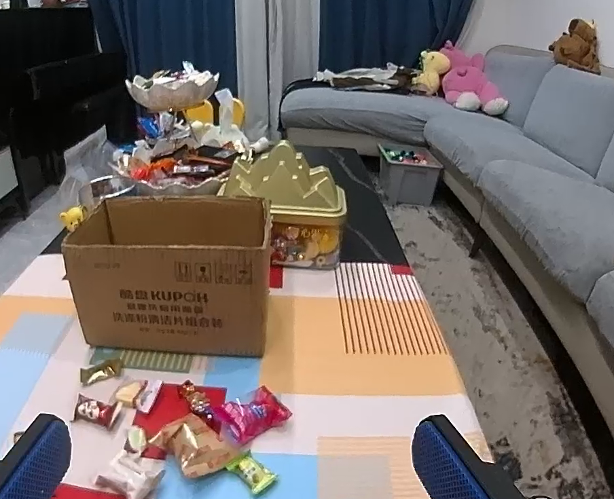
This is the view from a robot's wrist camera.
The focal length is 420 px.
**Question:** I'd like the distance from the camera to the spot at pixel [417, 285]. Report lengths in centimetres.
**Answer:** 67

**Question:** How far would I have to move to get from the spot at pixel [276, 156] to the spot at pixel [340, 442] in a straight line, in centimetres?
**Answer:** 42

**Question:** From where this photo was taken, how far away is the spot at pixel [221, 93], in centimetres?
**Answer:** 103

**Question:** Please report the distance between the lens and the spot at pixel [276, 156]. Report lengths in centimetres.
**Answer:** 63

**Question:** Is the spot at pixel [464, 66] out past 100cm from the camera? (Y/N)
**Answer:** Y

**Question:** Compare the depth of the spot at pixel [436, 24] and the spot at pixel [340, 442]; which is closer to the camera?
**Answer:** spot at pixel [340, 442]

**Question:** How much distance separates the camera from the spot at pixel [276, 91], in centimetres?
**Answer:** 272

